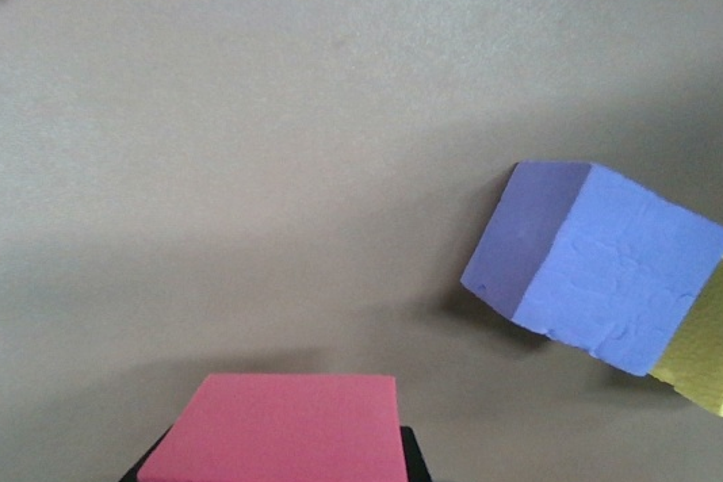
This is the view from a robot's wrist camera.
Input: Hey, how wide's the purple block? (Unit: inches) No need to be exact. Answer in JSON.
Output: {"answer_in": 3}
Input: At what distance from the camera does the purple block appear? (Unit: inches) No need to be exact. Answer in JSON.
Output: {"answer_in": 7}
